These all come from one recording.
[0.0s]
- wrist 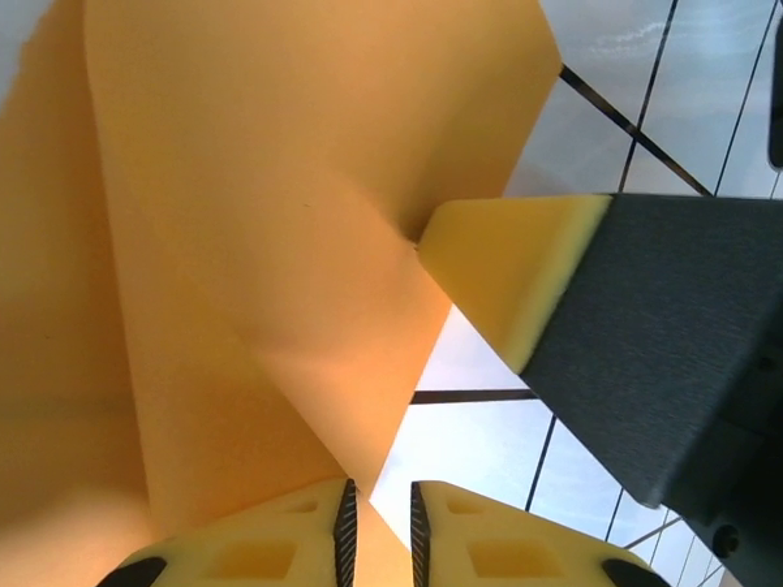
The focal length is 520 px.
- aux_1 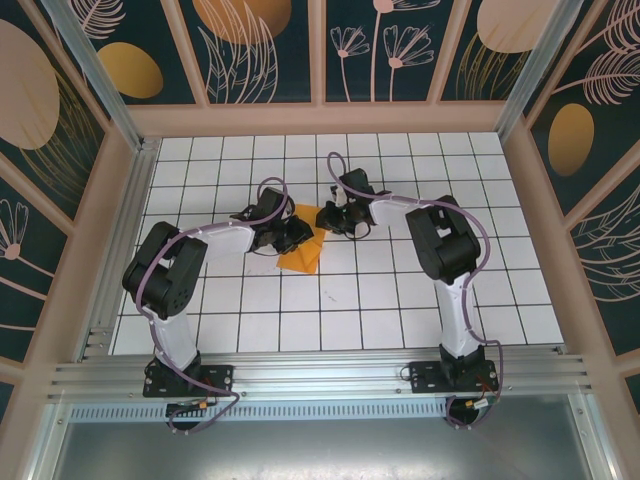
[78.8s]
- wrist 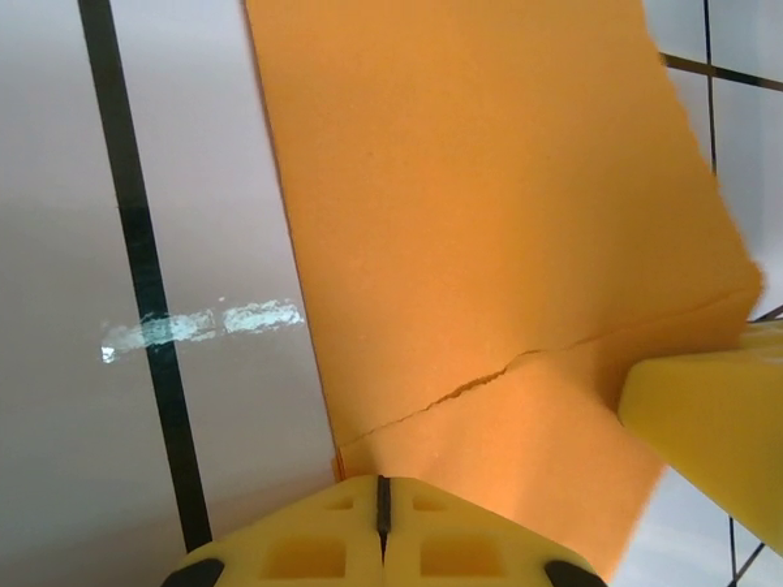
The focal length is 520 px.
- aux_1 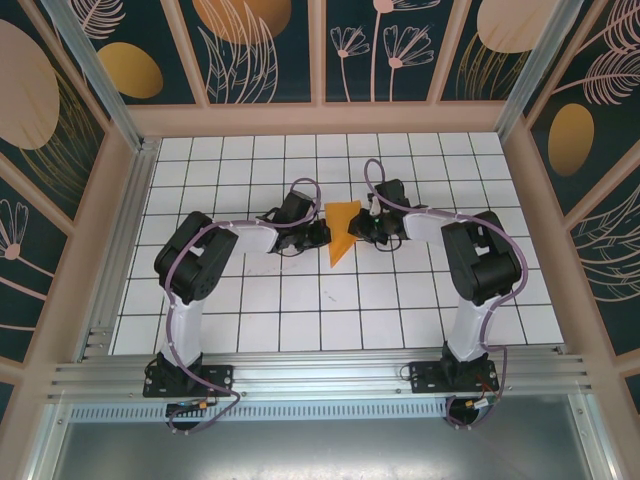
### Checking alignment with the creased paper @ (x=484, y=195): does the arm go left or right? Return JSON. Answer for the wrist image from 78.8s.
{"result": "right"}

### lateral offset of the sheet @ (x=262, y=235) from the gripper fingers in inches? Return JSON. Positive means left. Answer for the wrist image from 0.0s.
{"left_in": 0.9}

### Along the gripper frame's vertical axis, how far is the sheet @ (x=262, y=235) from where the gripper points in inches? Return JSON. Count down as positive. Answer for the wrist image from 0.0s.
{"down_in": -1.6}

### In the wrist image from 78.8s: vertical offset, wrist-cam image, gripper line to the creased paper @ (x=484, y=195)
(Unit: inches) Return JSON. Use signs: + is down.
{"down_in": -1.8}

